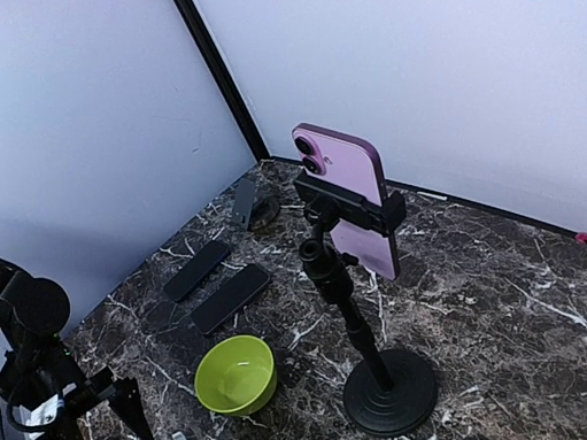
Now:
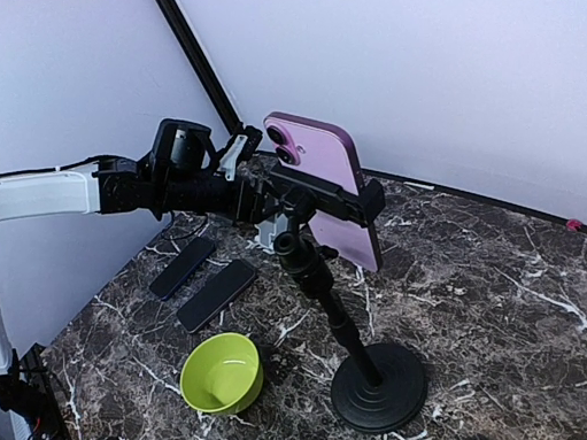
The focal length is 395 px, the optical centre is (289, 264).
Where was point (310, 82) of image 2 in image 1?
[328, 90]
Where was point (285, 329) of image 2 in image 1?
[299, 333]
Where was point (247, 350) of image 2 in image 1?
[262, 353]
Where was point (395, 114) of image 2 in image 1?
[411, 125]
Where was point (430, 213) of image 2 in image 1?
[442, 223]
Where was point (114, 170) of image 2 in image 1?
moved
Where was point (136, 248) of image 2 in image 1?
[150, 250]
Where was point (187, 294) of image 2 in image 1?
[202, 296]
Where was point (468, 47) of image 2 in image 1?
[484, 62]
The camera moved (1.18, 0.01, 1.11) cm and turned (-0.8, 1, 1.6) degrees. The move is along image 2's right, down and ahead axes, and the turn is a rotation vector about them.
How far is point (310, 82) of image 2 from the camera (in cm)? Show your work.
Same point in image 1: (328, 90)
Lens distortion: too large to triangulate
Estimated depth ≈ 68.5 cm
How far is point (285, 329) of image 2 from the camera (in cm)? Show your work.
Same point in image 1: (299, 333)
Lens distortion: small
Without the rotation = (299, 333) rotated by (0.8, -1, -1.6) degrees = (294, 327)
Disparity in x = 294 − 285 = 9 px, too small to triangulate
Estimated depth ≈ 54.6 cm
